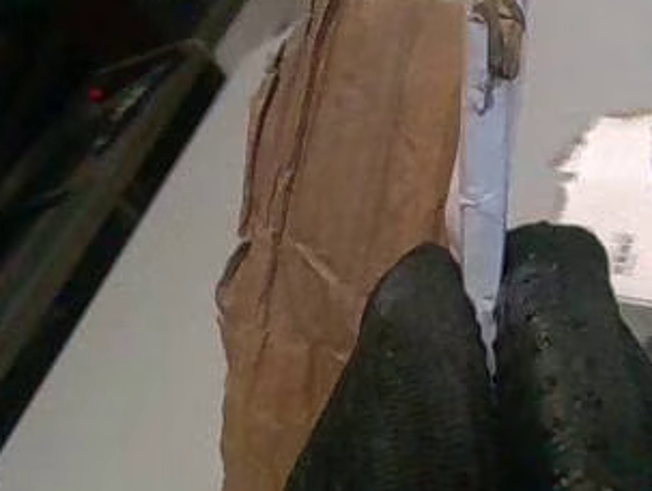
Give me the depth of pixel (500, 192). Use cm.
9.8 centimetres.
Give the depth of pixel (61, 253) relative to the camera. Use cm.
114.3 centimetres.
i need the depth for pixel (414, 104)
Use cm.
11.5 centimetres.
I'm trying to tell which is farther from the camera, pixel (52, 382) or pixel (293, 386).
Pixel (52, 382).
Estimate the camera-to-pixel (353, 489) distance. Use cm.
6.3 centimetres.
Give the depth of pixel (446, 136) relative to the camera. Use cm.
11.2 centimetres.
